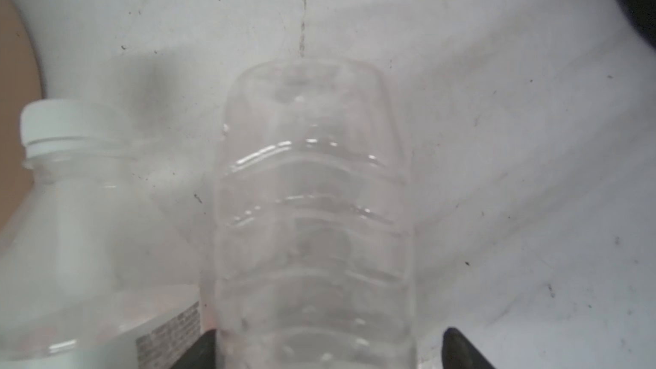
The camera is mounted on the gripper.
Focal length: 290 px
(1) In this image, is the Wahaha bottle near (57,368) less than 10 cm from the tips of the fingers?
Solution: yes
